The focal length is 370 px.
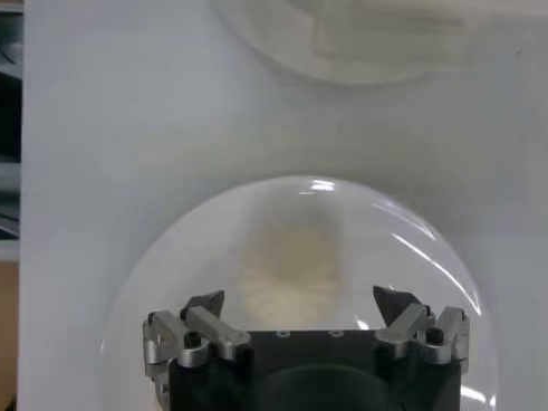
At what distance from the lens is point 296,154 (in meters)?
0.319

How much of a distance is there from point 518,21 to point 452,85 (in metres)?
0.090

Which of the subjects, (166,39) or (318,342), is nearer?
(318,342)

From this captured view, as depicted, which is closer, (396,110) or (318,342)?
(318,342)

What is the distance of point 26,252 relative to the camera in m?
0.305

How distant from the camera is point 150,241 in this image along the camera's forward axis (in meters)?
0.309

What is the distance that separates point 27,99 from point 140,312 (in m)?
0.201

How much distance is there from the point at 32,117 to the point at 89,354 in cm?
20.2

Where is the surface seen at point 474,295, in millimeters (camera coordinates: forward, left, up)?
(299, -168, -75)

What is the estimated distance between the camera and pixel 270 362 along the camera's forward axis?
0.143 m

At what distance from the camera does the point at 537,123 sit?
0.329m

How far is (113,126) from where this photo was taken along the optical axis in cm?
31.5

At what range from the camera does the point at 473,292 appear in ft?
0.980

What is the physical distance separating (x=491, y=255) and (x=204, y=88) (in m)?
0.292

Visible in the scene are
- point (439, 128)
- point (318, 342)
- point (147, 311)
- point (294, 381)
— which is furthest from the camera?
point (439, 128)

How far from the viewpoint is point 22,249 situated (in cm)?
30.5

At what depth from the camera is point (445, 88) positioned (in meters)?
0.328

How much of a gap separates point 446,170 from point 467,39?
12.2cm

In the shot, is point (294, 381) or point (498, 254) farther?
point (498, 254)

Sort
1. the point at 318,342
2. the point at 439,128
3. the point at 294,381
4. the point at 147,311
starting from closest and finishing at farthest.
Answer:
the point at 294,381 < the point at 318,342 < the point at 147,311 < the point at 439,128

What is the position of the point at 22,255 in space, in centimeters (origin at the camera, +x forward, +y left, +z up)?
(30.5, 20.6, -4.1)

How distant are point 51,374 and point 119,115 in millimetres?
220

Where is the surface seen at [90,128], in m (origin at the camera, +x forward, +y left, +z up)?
(0.314, 0.154, 0.064)
